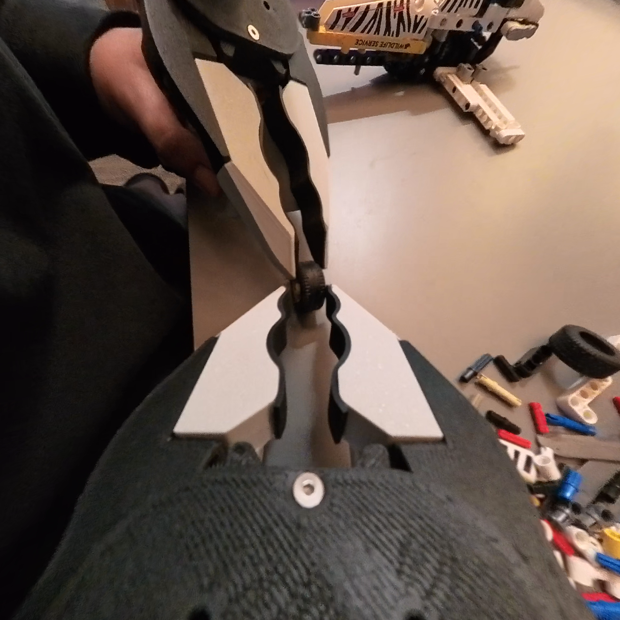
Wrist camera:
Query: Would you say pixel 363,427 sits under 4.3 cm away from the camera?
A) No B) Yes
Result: A
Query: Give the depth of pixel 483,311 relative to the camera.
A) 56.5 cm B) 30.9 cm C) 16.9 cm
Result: C
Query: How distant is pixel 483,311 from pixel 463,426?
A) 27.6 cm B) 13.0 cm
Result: B
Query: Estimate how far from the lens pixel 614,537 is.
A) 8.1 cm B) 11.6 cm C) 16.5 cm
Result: B
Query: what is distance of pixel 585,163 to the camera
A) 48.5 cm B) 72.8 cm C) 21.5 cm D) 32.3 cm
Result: C
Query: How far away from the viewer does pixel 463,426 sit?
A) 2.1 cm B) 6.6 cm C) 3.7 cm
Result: B
